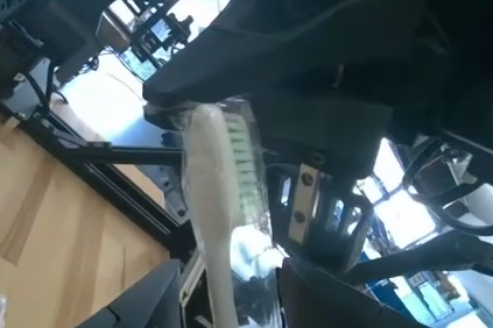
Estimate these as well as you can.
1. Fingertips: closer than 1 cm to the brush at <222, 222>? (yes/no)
No
